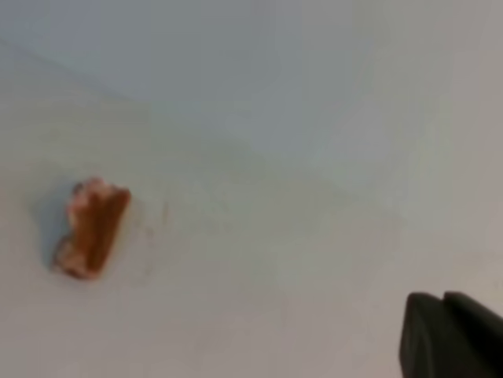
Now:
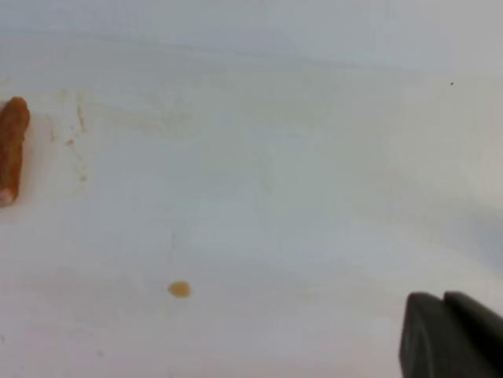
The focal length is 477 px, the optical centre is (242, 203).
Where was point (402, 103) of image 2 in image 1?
[434, 278]
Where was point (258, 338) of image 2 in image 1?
out of view
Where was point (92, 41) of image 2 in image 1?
[195, 139]
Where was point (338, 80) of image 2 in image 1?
[386, 237]
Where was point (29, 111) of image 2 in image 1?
[130, 199]
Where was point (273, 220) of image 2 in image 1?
[288, 366]
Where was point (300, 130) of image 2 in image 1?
[337, 281]
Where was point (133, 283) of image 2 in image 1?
out of view
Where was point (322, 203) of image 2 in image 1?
[333, 362]
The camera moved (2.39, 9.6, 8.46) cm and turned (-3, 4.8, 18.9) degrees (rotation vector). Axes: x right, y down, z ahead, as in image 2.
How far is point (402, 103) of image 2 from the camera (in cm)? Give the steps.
In image 1: (434, 278)
Lens distortion: small
With the camera's turn undone = (434, 278) rotated by (3, -4.8, -18.9) degrees = (398, 194)
Parallax in y = 194 - 103 = 91 px
Pixels from centre = 194 - 203 = -9 px
Depth = (focal length * move down - pixels from centre * move ahead) / parallax = (477 * 9.6 - (-9) * 8.46) / 91 = (4579.2 - (-76.14)) / 91 = 4655.34 / 91 = 51.2 cm
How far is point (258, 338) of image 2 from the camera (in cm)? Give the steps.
In image 1: out of view, so can't triangulate
Depth by eye ≈ 28.6 cm
